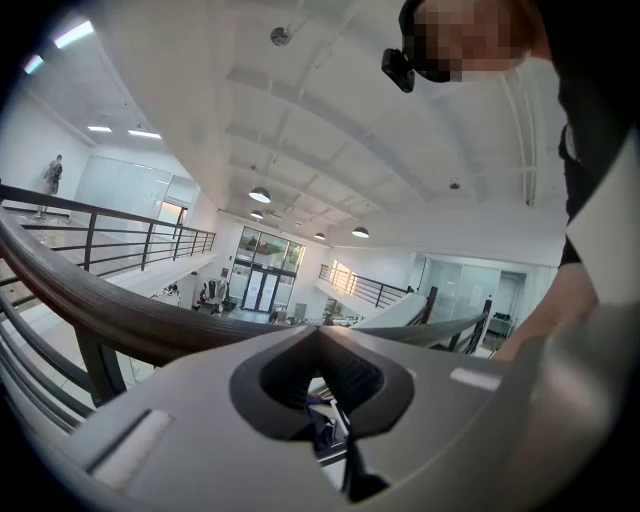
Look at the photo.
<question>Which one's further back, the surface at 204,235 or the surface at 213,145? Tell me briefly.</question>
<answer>Farther: the surface at 204,235</answer>
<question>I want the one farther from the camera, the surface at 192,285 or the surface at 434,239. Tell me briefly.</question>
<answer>The surface at 192,285 is deeper.</answer>
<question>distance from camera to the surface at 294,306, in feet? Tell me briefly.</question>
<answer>Maybe 23.7 ft.</answer>
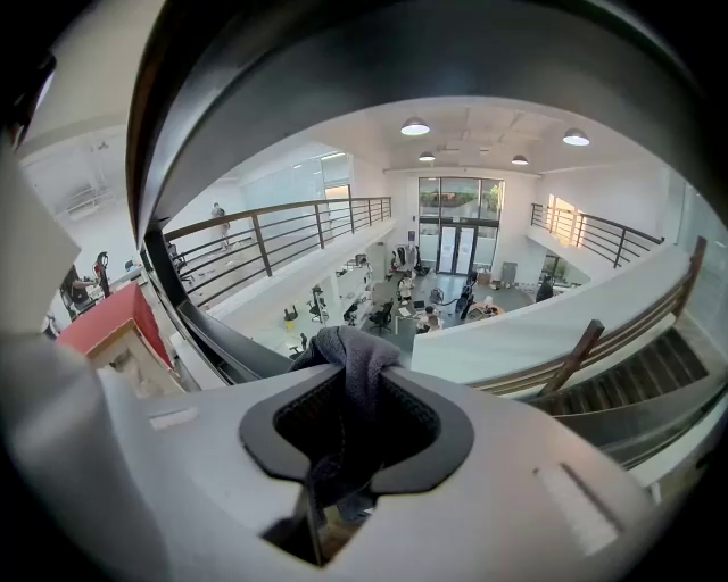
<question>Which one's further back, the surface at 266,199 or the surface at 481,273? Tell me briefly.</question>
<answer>Farther: the surface at 481,273</answer>
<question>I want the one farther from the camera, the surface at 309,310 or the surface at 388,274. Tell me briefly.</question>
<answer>The surface at 388,274 is deeper.</answer>
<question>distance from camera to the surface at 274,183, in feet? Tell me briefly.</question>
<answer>Maybe 14.3 ft.</answer>
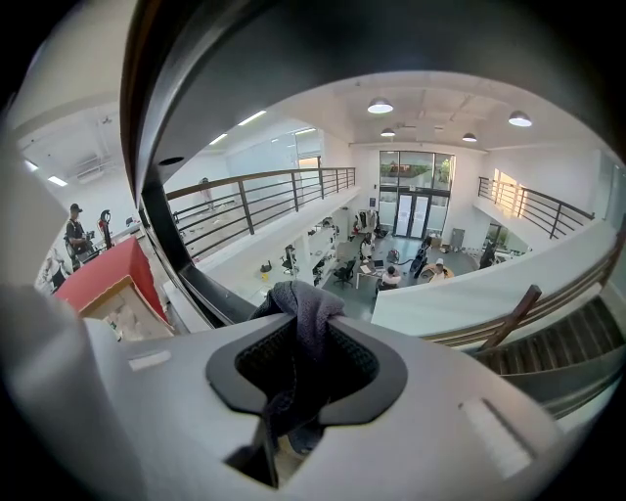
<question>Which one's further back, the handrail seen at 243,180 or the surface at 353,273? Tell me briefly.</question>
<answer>Farther: the surface at 353,273</answer>
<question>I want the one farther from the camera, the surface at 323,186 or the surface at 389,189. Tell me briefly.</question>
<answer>The surface at 389,189 is deeper.</answer>
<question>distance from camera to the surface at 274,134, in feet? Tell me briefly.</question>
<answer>Maybe 13.0 ft.</answer>
